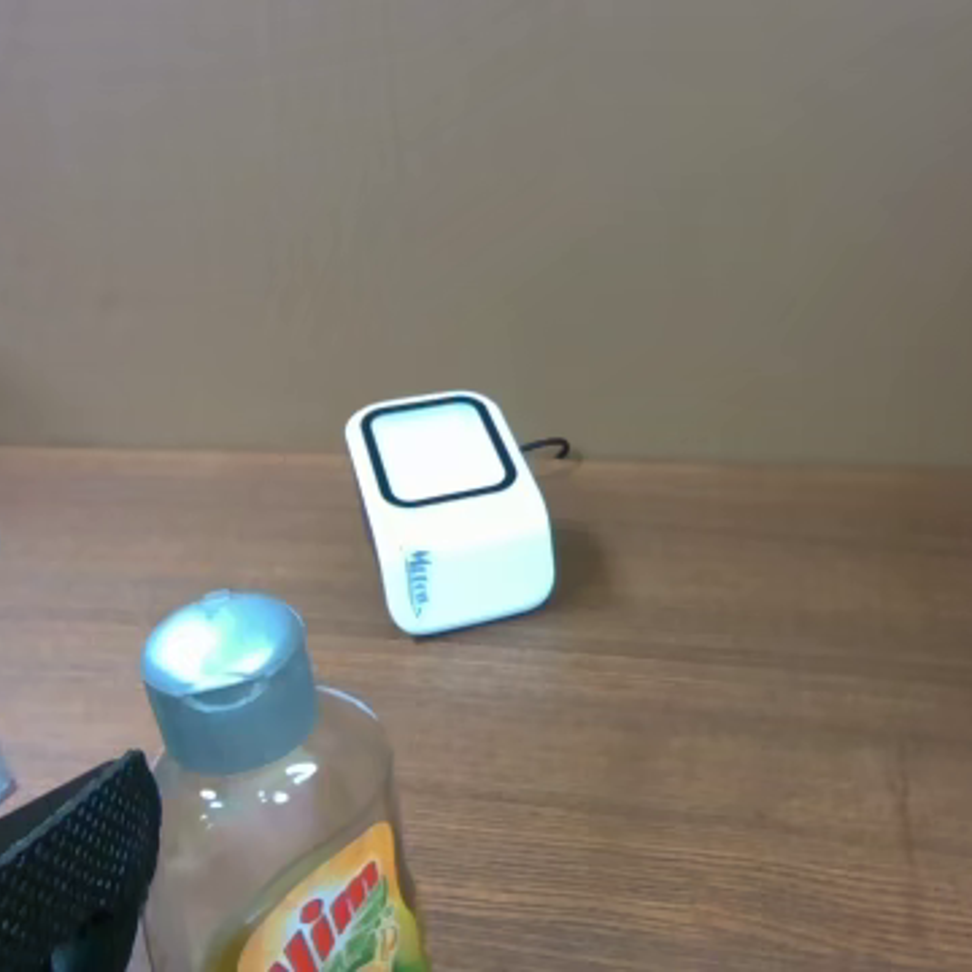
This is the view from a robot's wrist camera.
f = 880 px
(1) Give the two-axis move, ignoring depth, that centers the gripper on the bottle near x=279, y=886. [meters] Just the number. Count left and up as positive.
Solution: (0.062, -0.079)
(2) What's the camera's distance to the bottle near x=279, y=886 in meters? Just the number.
Solution: 0.180
